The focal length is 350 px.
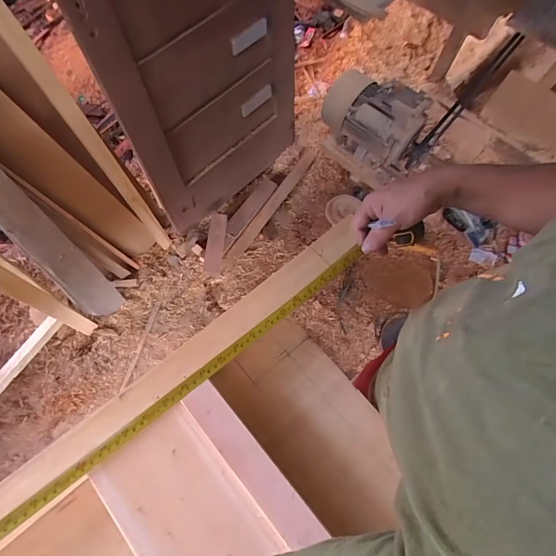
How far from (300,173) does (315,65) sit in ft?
2.294

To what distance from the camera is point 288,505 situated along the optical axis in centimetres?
44.4

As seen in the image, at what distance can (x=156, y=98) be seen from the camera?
1.115 meters

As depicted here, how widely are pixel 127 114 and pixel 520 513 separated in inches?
49.38

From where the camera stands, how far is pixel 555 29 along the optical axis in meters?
1.116

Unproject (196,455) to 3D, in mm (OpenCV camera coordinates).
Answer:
(-111, 241, 461)

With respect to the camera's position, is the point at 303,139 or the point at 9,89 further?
the point at 303,139

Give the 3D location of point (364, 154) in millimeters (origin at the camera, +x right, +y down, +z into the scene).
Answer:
(386, -559, 1658)

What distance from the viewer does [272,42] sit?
1381 mm

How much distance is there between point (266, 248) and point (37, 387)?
1.110m

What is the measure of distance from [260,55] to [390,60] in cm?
103.7

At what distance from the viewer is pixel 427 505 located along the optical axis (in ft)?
0.694

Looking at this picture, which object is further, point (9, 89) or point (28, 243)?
point (28, 243)

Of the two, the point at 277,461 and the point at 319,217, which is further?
the point at 319,217

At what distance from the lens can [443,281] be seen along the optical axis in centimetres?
161.1

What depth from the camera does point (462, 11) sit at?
1.452 meters

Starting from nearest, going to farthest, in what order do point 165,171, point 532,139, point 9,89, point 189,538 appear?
point 189,538 → point 9,89 → point 165,171 → point 532,139

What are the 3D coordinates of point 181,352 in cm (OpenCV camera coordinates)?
(-14.5, 11.1, 51.2)

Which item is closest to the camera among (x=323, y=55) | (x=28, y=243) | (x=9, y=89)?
(x=9, y=89)

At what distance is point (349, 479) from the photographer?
531mm

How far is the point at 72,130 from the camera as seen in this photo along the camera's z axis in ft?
3.330

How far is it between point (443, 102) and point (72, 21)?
1615 mm

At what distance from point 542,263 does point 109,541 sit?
0.609 meters
